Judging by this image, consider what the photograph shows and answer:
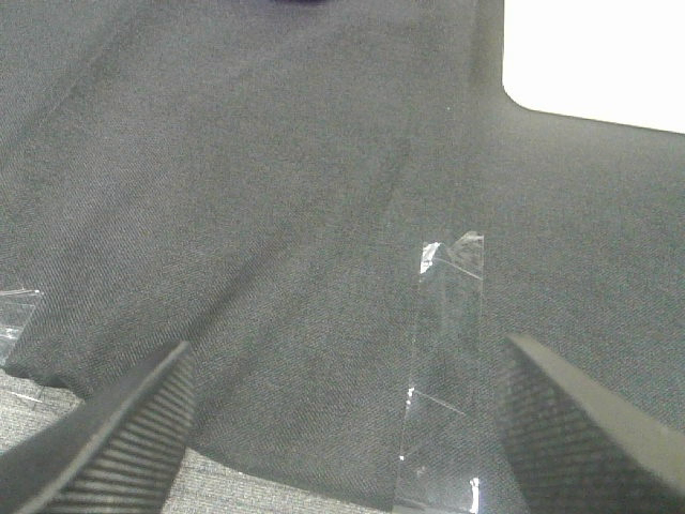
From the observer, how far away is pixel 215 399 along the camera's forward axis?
1.082ft

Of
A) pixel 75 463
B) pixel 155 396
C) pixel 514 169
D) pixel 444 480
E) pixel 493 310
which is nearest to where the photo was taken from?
pixel 75 463

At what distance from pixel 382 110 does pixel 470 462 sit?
0.290 m

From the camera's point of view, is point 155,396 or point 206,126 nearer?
point 155,396

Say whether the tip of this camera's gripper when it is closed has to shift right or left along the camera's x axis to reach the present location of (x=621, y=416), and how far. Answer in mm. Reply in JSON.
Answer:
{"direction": "right", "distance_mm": 43}

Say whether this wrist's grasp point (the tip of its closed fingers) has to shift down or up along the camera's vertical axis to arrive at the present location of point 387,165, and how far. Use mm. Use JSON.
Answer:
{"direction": "up", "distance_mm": 91}

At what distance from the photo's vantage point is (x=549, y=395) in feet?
0.314

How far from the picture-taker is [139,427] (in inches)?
3.59

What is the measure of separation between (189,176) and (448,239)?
0.208 metres

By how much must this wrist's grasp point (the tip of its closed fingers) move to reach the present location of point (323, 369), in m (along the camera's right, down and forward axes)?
(-0.012, 0.052, 0.221)

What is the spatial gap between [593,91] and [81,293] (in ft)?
1.481

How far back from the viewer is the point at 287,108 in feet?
1.536

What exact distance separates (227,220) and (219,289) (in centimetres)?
5.9

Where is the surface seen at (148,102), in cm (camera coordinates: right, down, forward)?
(-16.8, -11.8, 46.6)

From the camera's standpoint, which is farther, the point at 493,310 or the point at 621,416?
the point at 493,310

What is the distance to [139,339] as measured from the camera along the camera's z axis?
349 mm

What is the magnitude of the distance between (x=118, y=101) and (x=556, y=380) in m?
0.460

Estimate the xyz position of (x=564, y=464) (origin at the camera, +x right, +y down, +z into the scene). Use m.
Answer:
(0.038, 0.038, 0.091)

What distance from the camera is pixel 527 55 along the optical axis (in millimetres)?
508

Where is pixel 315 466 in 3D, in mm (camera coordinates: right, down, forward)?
(-16, 131, 311)

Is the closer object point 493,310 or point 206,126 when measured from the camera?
point 493,310

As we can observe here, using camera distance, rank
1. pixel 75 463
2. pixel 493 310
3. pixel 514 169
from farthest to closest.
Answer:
1. pixel 514 169
2. pixel 493 310
3. pixel 75 463

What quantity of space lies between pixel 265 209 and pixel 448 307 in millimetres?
155

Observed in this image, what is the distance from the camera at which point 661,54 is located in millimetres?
515

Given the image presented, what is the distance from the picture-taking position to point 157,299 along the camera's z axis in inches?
14.39

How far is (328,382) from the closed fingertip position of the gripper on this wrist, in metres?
0.225

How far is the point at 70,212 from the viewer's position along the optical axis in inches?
15.82
